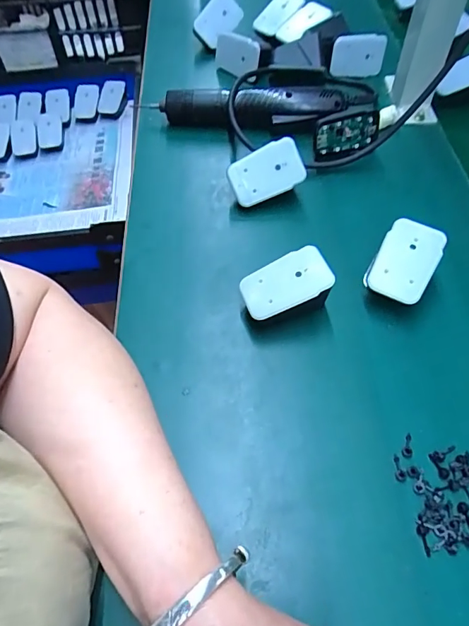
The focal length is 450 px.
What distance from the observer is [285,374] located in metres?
0.347

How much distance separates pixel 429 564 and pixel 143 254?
31.9cm

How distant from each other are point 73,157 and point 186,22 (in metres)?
0.315

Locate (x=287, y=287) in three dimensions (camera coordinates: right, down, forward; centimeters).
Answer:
(4.1, -2.0, 34.8)

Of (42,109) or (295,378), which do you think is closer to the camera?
(295,378)

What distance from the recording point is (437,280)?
400 millimetres

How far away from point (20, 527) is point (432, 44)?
0.556 m

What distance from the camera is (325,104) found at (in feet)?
1.574

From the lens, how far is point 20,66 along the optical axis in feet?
2.762

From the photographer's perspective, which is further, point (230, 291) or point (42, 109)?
point (42, 109)

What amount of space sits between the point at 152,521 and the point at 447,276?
0.328 m

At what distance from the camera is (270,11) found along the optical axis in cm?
59.8

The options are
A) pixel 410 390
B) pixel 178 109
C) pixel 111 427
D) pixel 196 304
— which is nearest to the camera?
pixel 111 427

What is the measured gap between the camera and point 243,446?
31.6 cm

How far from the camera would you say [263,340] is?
0.365m

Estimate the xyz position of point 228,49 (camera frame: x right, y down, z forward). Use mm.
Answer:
(-7, -323, 555)

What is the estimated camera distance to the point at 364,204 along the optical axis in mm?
433

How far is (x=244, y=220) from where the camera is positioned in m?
0.439

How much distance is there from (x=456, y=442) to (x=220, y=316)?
19.6 centimetres

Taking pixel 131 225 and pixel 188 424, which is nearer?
pixel 188 424

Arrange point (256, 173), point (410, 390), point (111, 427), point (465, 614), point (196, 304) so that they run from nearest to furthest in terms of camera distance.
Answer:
point (111, 427) < point (465, 614) < point (410, 390) < point (196, 304) < point (256, 173)

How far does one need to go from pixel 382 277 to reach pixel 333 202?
11.4 cm

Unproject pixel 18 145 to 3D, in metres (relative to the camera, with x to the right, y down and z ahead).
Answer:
(-0.392, -0.302, 0.817)
